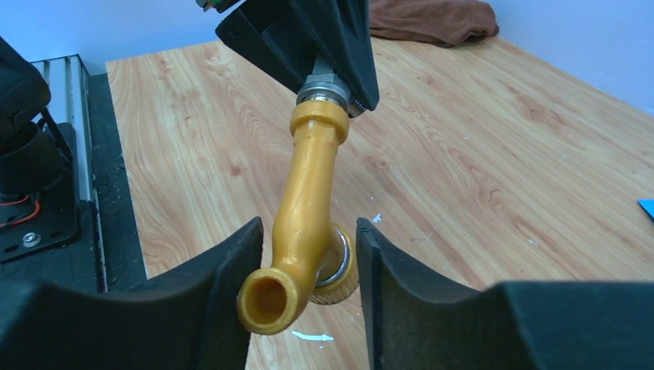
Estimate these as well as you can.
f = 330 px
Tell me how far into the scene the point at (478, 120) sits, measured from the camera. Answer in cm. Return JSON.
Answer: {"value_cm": 47.4}
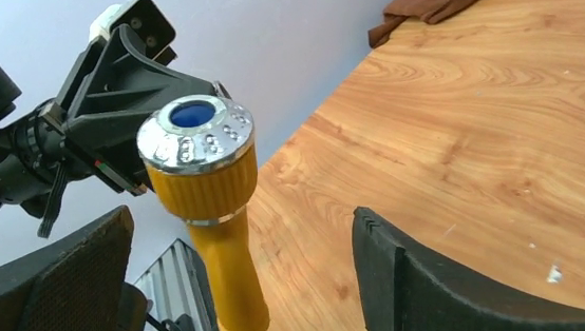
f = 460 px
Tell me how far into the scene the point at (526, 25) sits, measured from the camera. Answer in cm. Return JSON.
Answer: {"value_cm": 50.7}
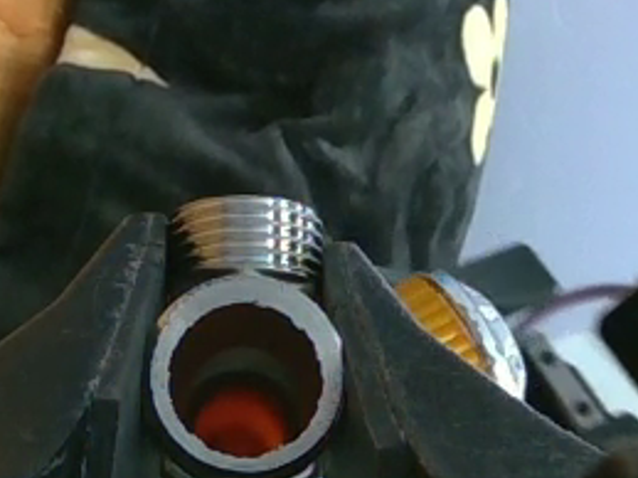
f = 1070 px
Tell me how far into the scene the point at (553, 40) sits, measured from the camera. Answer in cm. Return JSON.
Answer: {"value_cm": 85.4}
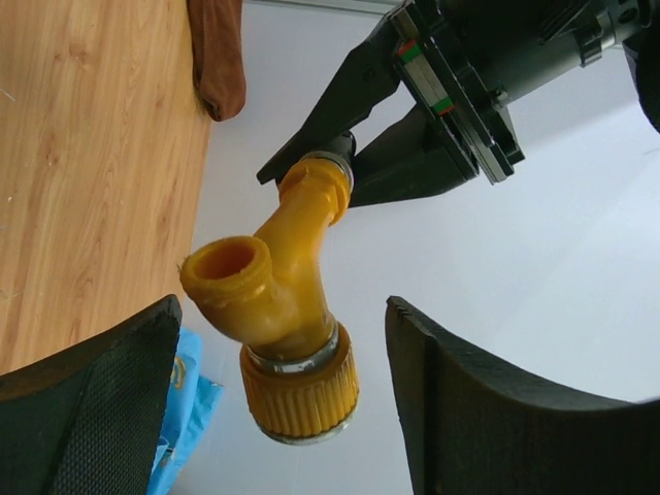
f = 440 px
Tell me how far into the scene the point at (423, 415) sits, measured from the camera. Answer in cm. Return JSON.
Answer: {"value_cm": 9.8}
